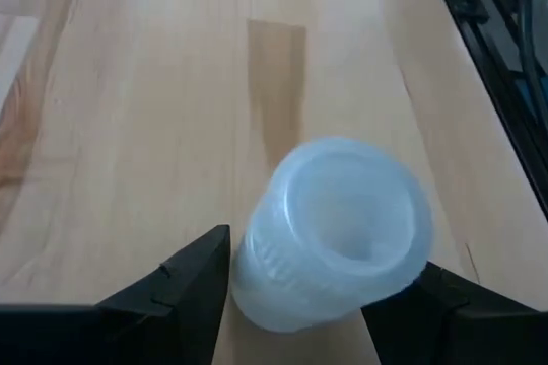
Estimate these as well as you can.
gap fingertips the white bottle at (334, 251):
4.8 cm.
